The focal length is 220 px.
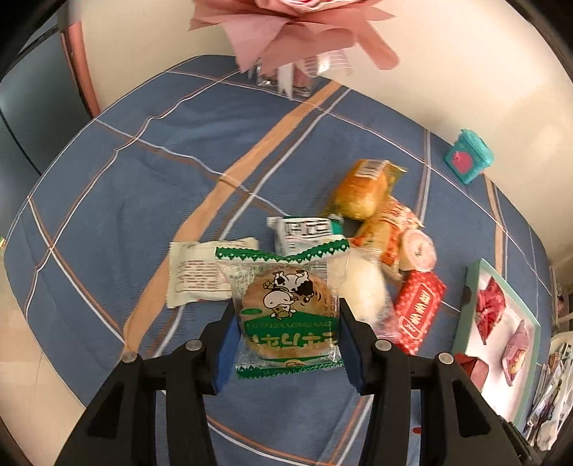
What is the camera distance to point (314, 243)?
0.194 m

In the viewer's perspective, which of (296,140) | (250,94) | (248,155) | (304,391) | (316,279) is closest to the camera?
(316,279)

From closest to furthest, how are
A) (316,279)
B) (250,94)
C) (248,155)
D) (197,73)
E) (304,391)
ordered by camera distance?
(316,279) < (304,391) < (248,155) < (250,94) < (197,73)

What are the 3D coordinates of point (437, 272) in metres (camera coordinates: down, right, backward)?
(0.046, 0.189, -0.226)

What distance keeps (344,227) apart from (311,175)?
78mm

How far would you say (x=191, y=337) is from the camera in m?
0.163

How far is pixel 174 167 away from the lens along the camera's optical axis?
0.242 metres

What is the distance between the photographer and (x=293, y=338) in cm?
9.7

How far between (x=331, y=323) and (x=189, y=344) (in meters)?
0.065

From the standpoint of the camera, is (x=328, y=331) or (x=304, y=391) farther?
(x=304, y=391)

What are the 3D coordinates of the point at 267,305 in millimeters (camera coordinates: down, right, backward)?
(33, -9, -98)

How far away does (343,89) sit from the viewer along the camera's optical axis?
40.3 cm

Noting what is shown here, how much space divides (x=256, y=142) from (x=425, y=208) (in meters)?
0.250

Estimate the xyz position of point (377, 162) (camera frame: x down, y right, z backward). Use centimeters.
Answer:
(-8.0, 10.0, -22.3)

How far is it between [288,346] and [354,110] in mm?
409

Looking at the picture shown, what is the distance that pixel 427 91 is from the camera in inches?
12.88

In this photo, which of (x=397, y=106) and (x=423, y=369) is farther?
(x=397, y=106)

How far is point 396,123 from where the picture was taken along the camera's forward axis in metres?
0.367

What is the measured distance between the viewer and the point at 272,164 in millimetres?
263

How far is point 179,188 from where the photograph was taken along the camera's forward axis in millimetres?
229

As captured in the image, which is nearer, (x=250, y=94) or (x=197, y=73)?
(x=250, y=94)

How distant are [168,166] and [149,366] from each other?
24.5 centimetres

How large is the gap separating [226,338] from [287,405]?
0.404 ft
